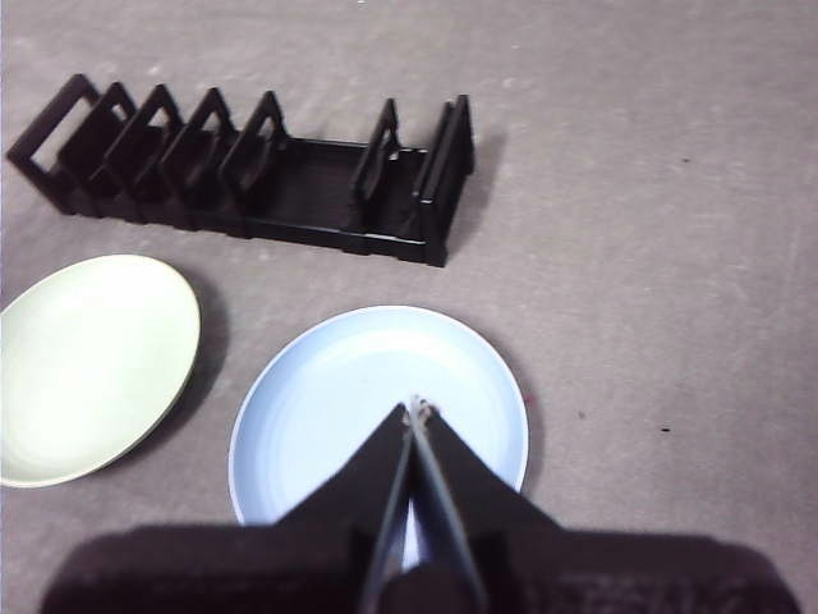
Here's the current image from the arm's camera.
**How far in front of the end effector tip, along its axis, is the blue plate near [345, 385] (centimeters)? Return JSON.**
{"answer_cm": 26.6}

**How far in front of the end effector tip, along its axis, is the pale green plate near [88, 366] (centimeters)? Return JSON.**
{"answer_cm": 31.0}

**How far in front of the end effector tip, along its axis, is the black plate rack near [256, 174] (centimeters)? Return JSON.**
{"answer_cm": 42.4}

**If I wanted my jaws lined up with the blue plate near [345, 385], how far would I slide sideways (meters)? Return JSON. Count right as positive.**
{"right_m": -0.054}

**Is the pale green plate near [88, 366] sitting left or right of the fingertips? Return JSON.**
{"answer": "left"}

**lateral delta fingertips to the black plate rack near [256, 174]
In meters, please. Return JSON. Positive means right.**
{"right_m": -0.149}

